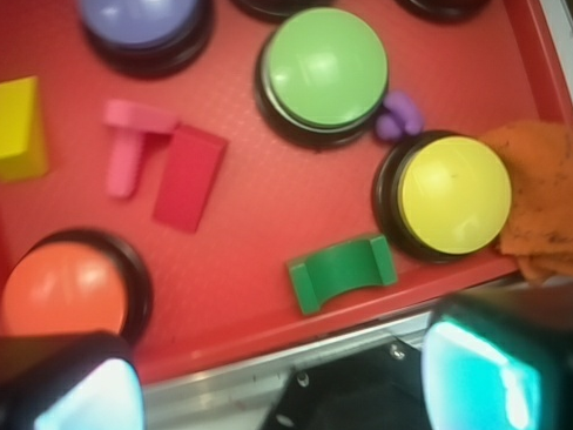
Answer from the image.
**Question:** i need the depth for the tray at (243, 281)
Measure in centimetres. A rough figure will do.
**Answer:** Depth: 25 centimetres.

**Question:** Give me the range from the camera to point (366, 189). Measure in centimetres. A rough figure will do.
**Answer:** Maybe 26 centimetres.

**Question:** What's the camera depth reading for point (544, 45) in centimetres? A rough figure will do.
**Answer:** Point (544, 45) sits about 26 centimetres away.

**Question:** how far is point (93, 95) from the tray at (243, 281) in real life
Measure in centimetres. A rough figure will do.
**Answer:** Just about 15 centimetres.

